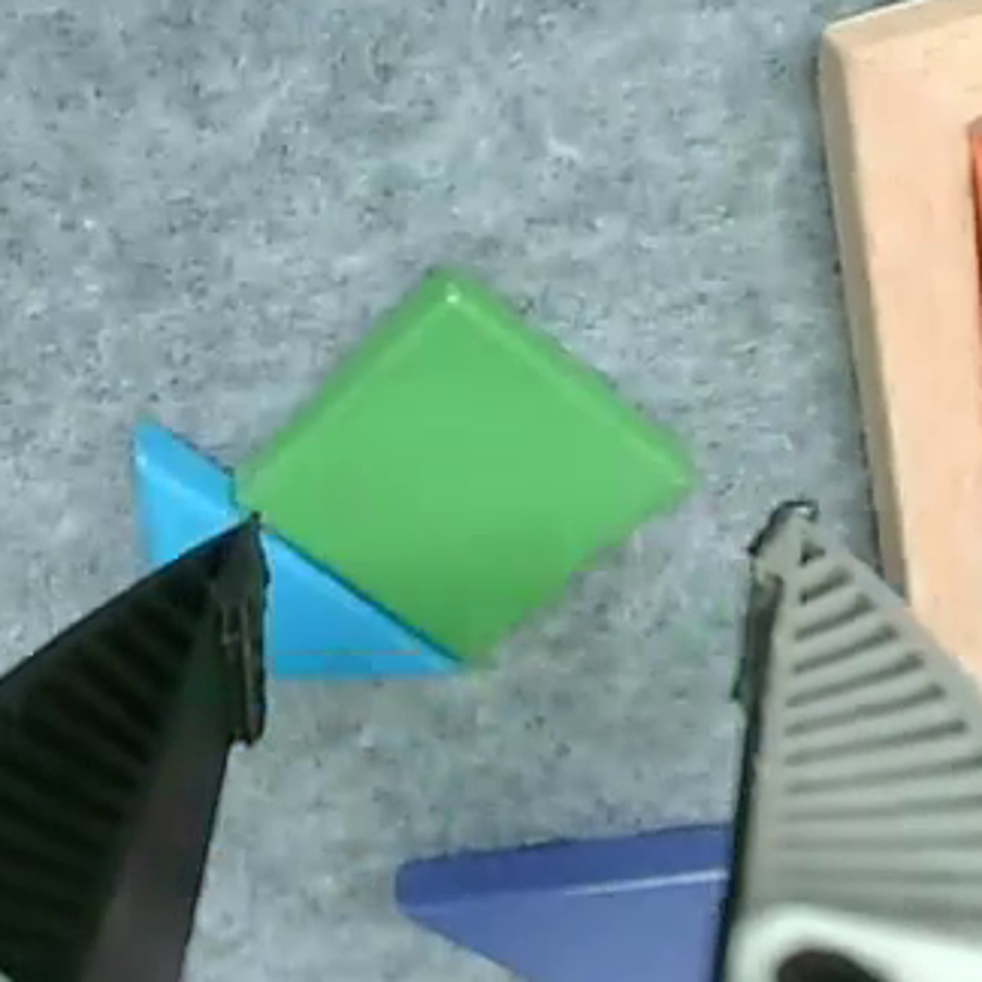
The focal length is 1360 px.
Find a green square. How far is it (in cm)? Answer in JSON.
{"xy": [460, 451], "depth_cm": 14.3}
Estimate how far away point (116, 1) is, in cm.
12.4
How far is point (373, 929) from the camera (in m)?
0.20
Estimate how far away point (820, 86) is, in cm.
12.9
